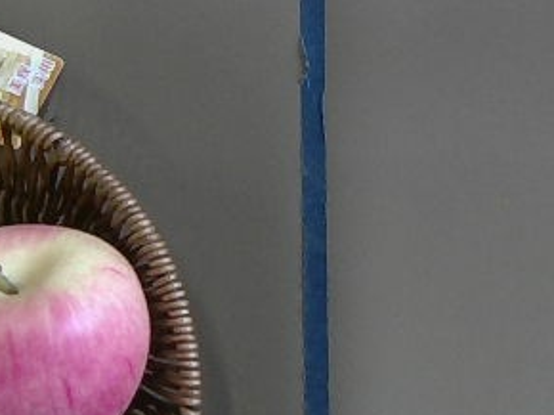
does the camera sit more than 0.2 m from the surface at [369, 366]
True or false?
true

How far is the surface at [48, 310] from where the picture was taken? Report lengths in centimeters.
about 30.1 cm

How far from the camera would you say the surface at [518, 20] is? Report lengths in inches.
about 13.4 in

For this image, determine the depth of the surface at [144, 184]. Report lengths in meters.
about 0.375 m

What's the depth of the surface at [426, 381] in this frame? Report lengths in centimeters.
about 35.2 cm

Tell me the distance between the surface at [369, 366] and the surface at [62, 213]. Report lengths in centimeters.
about 13.6 cm

